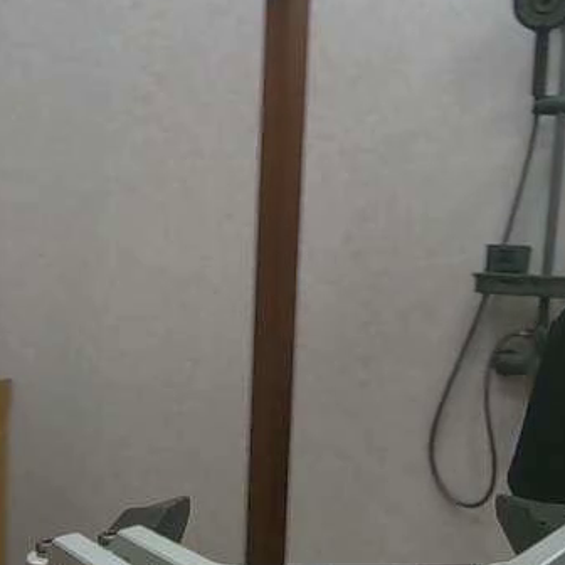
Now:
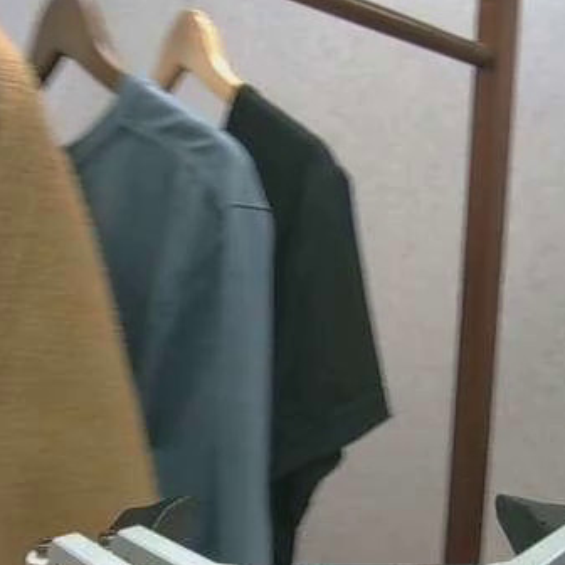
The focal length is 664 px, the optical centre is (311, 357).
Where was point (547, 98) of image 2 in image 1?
[361, 64]
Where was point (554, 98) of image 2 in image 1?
[367, 65]
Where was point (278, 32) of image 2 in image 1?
out of view
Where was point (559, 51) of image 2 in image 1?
[371, 17]
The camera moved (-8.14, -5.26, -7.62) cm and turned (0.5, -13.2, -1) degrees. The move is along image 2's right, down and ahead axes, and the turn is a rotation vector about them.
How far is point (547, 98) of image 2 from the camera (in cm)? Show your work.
Same point in image 1: (361, 64)
Lens distortion: small
Without the rotation = (361, 64) rotated by (-0.5, 13.2, 1) degrees = (525, 60)
Shift in y = 60 - 98 = -38 px
Pixels from centre = 60 - 357 = -297 px
Depth = (focal length * move down - pixels from centre * move ahead) / shift = (664 * (-5.26) - (-297) * (-7.62)) / (-38) = (-3492.64 - 2263.14) / (-38) = -5755.78 / (-38) = 151.5 cm
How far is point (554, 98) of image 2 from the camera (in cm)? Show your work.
Same point in image 1: (367, 65)
Lens distortion: small
Without the rotation = (367, 65) rotated by (-0.5, 13.2, 1) degrees = (532, 60)
Shift in y = 60 - 98 = -38 px
Pixels from centre = 60 - 357 = -297 px
Depth = (focal length * move down - pixels from centre * move ahead) / shift = (664 * (-5.26) - (-297) * (-7.62)) / (-38) = (-3492.64 - 2263.14) / (-38) = -5755.78 / (-38) = 151.5 cm
